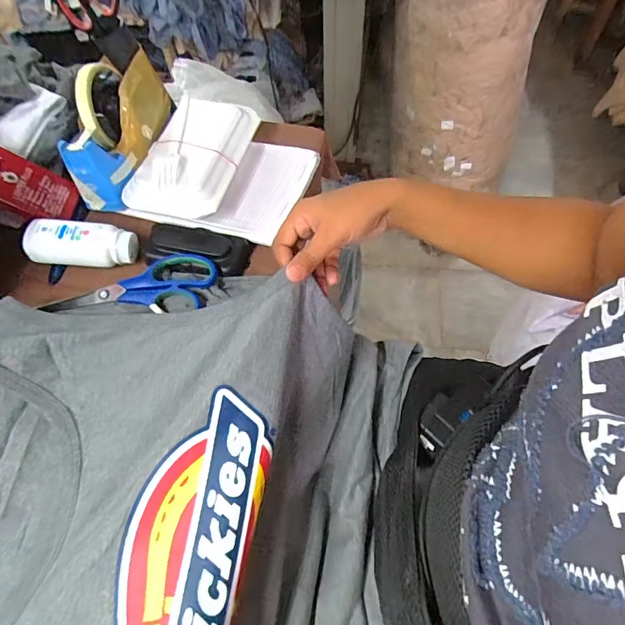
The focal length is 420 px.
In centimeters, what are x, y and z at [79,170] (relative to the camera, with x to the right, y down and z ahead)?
(-24.6, -14.9, 44.1)

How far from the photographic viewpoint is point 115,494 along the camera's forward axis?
1.054ft

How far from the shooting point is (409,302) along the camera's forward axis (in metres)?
1.37

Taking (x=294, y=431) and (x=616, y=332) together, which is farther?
(x=294, y=431)

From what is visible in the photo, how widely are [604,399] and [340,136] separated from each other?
5.965 feet

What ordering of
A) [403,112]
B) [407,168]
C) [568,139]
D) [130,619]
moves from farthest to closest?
[568,139]
[407,168]
[403,112]
[130,619]

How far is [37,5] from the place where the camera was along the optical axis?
1436mm

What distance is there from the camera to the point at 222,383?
34.5 cm

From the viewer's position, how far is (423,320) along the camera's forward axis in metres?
1.38

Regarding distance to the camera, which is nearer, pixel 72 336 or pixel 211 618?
pixel 211 618

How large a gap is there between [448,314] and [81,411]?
1.19 meters

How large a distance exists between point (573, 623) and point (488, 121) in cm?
118.7

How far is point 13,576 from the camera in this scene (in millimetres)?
300

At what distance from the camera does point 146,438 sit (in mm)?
343

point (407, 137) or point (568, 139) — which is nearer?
point (407, 137)

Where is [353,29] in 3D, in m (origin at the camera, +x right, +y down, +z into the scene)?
(0.127, -0.874, 1.292)

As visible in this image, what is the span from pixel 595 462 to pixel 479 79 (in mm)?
1108

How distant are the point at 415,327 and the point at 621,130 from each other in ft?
3.40

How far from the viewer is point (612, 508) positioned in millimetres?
175

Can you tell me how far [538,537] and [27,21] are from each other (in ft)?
6.71

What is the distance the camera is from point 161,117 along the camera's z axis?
0.52 m

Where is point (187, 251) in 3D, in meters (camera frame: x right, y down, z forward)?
(-0.127, -0.062, 0.426)

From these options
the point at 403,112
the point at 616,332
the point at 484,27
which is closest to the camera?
the point at 616,332
